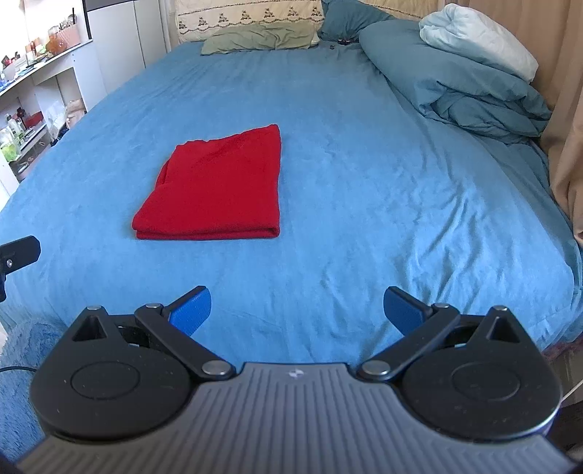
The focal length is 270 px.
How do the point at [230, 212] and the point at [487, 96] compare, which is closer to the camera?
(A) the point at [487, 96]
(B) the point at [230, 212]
(B)

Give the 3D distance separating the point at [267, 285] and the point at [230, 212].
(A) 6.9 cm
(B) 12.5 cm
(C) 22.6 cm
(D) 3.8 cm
(B)

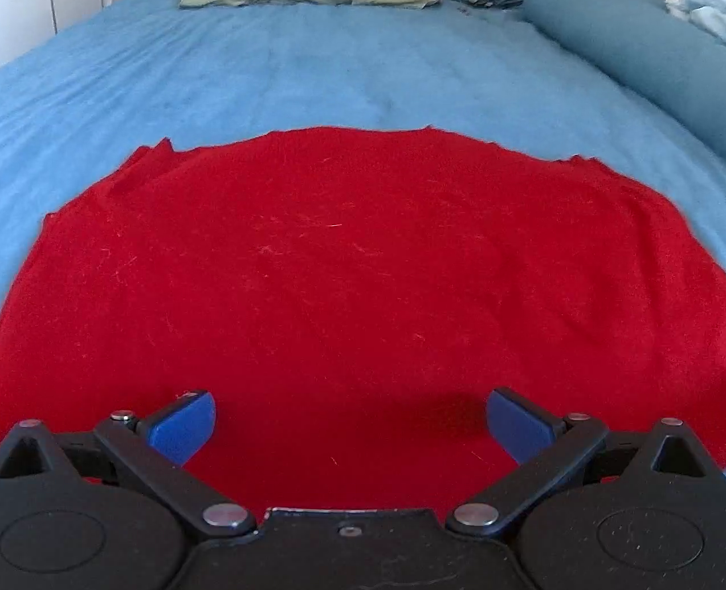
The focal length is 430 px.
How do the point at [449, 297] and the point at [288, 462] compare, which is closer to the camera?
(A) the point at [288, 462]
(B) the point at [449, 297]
(A)

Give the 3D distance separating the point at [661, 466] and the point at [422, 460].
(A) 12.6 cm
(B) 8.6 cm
(B)

